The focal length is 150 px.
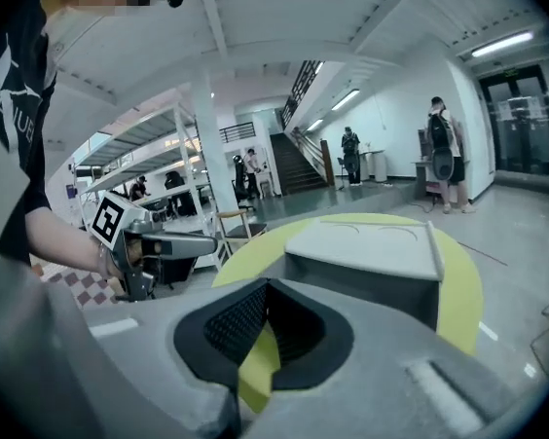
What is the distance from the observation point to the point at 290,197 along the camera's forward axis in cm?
356.1

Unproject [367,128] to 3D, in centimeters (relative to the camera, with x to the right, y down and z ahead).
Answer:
(254.7, -242.9, 318.1)

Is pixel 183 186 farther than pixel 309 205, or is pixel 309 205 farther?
pixel 309 205

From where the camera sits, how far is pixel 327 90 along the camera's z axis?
2.651 meters

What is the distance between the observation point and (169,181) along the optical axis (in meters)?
2.281

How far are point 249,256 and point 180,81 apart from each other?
2546mm

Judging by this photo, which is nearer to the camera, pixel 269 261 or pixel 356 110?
pixel 269 261

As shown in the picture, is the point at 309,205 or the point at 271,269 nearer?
the point at 271,269

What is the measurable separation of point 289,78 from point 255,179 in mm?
4116

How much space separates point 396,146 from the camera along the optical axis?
2.549 m

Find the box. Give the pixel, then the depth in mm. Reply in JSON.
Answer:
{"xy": [371, 258], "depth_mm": 185}

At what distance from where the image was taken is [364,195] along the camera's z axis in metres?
2.378

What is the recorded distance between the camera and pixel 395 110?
2165 mm

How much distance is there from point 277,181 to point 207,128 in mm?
2372

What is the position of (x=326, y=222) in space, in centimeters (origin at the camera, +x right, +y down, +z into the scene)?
(12.2, 0.8, 33.5)

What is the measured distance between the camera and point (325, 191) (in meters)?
3.353

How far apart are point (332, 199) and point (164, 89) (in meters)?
3.288

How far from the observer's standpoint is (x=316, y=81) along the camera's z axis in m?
2.641
